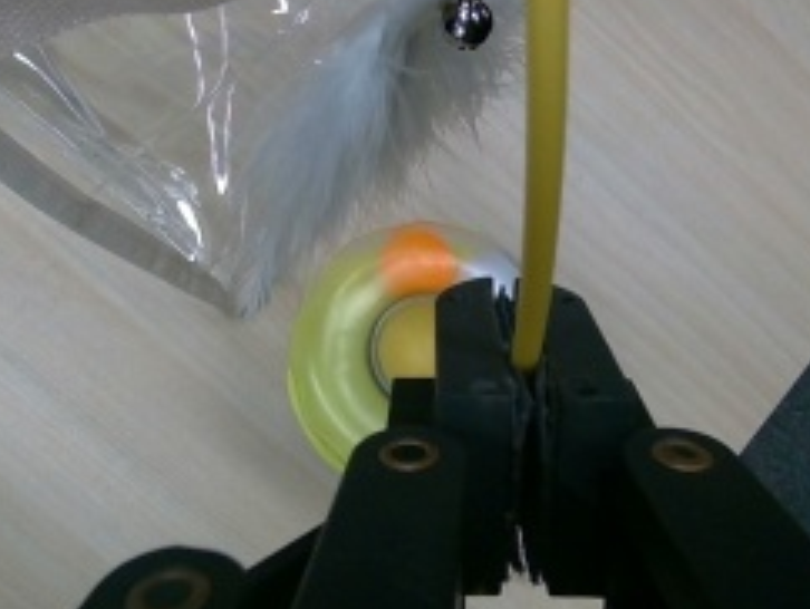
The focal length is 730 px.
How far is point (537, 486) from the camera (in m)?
0.09
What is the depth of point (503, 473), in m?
0.08
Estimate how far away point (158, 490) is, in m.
0.30
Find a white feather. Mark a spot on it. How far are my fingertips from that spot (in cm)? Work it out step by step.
Where the fingertips would meet: pixel (498, 336), depth ≈ 11.2 cm
White feather: pixel (329, 122), depth ≈ 30.7 cm
Ahead = object depth - fingertip depth = 30.7 - 11.2 = 19.5 cm
Right of the fingertips ≈ -5.6 cm
Down from the fingertips ≈ -7.9 cm
Total distance = √(ahead² + right² + down²) = √(19.5² + (-5.6)² + (-7.9)²) = 21.8 cm
